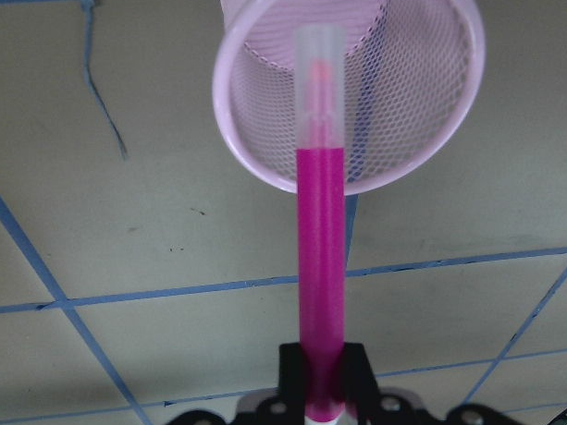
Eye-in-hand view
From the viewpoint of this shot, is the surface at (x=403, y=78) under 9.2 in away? yes
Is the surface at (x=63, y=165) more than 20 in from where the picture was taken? no
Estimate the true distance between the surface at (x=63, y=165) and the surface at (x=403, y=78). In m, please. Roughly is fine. 0.21 m
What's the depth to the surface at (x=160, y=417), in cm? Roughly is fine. 57 cm
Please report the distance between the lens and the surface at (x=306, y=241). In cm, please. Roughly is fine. 14 cm
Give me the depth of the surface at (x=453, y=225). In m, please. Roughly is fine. 0.35 m
